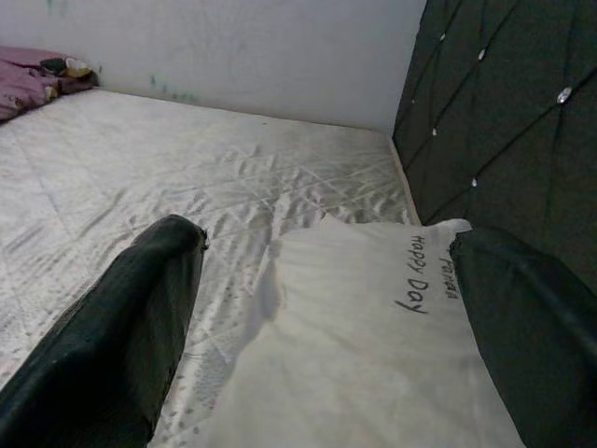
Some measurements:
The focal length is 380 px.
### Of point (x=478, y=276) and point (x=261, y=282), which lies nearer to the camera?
point (x=478, y=276)

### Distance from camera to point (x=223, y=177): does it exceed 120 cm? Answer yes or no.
no

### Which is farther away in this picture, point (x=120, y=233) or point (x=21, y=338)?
point (x=120, y=233)

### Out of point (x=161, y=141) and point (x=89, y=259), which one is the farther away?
point (x=161, y=141)

